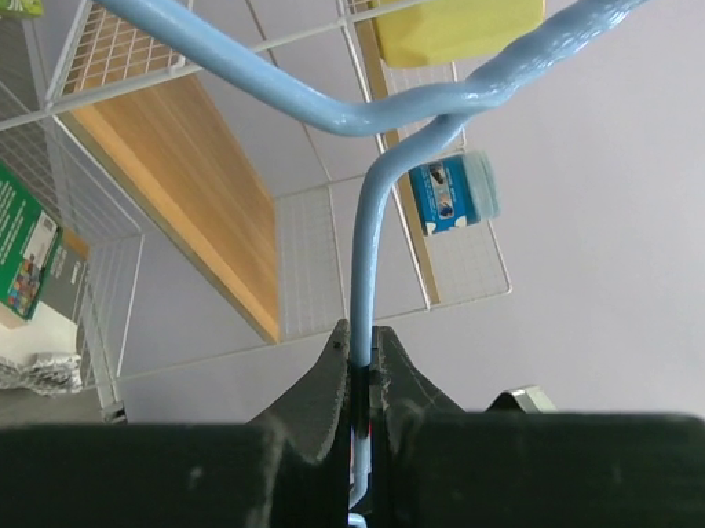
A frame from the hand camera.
point (124, 242) z distance from camera - 66.1 centimeters.
point (638, 63) z distance from camera - 65.1 centimeters.
point (219, 0) z distance from camera - 73.3 centimeters.
point (143, 345) z distance from camera - 74.5 centimeters.
